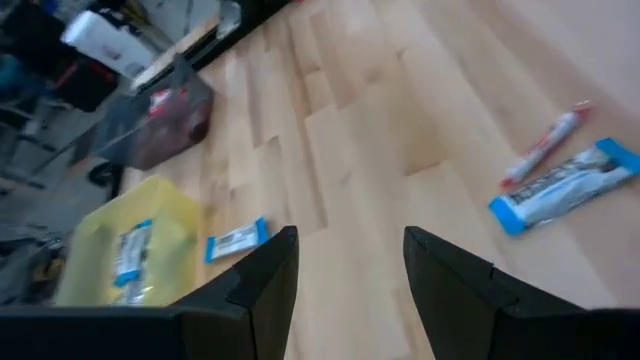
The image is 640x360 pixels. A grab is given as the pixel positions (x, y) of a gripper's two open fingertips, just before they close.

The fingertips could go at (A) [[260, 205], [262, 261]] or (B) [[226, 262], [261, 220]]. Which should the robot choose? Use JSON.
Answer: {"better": "A", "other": "finger_hits_object"}

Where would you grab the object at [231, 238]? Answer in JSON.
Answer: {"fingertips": [[236, 264], [238, 224]]}

